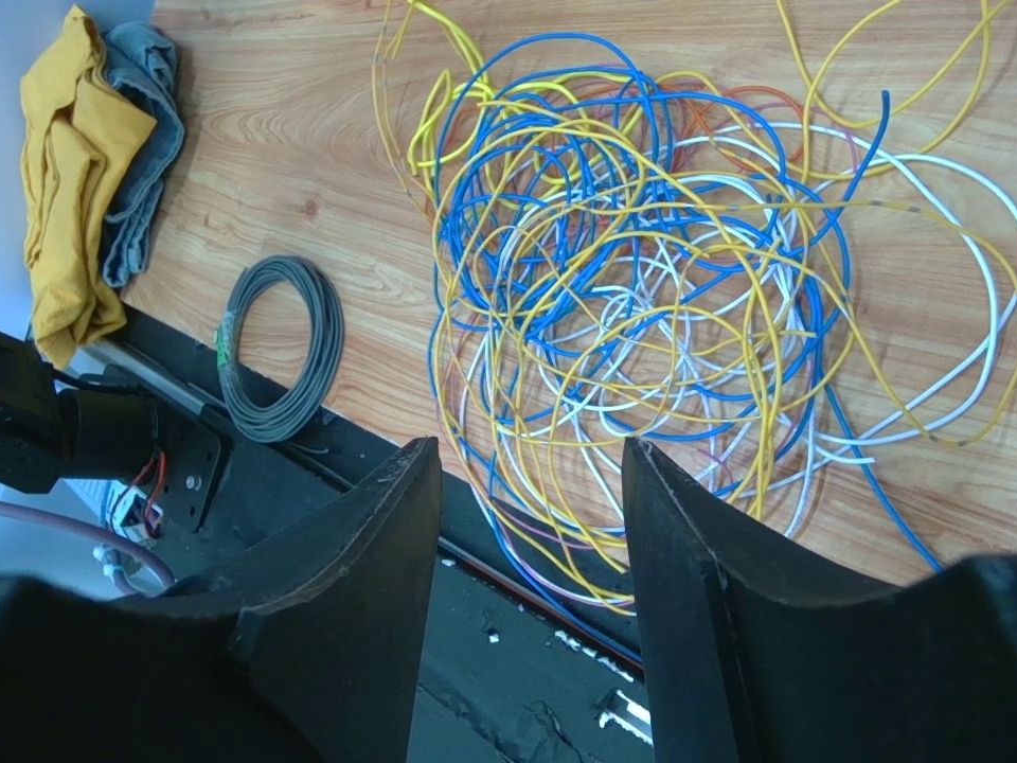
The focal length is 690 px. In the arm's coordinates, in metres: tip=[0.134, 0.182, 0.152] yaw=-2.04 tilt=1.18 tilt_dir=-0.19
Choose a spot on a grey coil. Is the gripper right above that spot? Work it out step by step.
Grey coil: pixel (280, 347)
Spot straight below the gripper: (737, 487)
Gap right in the picture ≈ -0.298 m
Gap up in the picture ≈ 0.103 m
Picture right, in the arm's axes = (cos(yaw), sin(yaw)) = (cos(-2.04), sin(-2.04)) = (-0.452, -0.892)
Picture up, in the arm's axes = (-sin(yaw), cos(yaw)) = (0.892, -0.452)
Move = gap right · picture right + gap up · picture up = -0.298 · (-0.452, -0.892) + 0.103 · (0.892, -0.452) = (0.227, 0.219) m
New position = tip + move = (0.134, 0.182) + (0.227, 0.219) = (0.361, 0.401) m
Length of the move = √(0.227² + 0.219²) = 0.315 m
Lined up (within 0.02 m)? 0.315 ≥ 0.02, so no
